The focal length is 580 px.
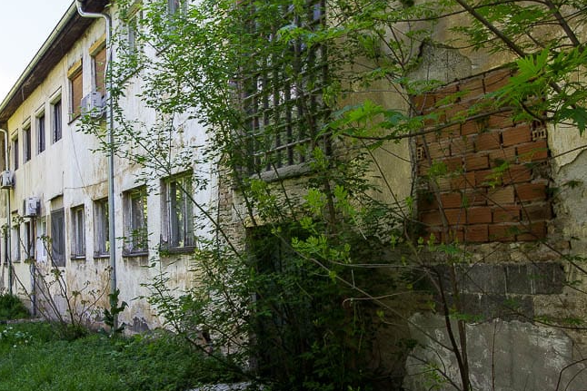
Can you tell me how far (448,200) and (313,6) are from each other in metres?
2.05

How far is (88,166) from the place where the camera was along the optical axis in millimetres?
11264

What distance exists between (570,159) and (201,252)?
9.31ft

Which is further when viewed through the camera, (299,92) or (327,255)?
(299,92)

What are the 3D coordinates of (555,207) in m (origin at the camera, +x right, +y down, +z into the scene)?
(1.56, 0.08, 3.58)

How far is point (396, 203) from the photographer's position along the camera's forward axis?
162 inches

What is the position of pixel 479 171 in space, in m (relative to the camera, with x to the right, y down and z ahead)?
(1.23, -0.15, 3.97)

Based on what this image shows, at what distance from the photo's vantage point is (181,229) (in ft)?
26.4

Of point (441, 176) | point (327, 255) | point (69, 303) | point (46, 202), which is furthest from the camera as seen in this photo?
point (46, 202)

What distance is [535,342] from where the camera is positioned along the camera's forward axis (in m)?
3.59

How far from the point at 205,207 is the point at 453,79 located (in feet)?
11.9

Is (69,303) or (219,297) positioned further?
(69,303)

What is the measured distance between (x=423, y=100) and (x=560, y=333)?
1788mm

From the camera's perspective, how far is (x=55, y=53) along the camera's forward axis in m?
13.1

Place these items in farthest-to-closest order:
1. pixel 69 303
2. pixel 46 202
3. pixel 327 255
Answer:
pixel 46 202 → pixel 69 303 → pixel 327 255

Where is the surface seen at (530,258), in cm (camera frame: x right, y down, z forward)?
(146, 40, 367)

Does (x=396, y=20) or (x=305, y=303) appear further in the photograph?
(x=305, y=303)

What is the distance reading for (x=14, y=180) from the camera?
17.1 metres

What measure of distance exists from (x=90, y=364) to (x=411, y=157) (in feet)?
15.6

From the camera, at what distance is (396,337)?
445cm

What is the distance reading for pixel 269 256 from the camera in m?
5.20

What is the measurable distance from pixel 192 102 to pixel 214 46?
19.4 inches

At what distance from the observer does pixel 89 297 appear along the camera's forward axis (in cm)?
1103
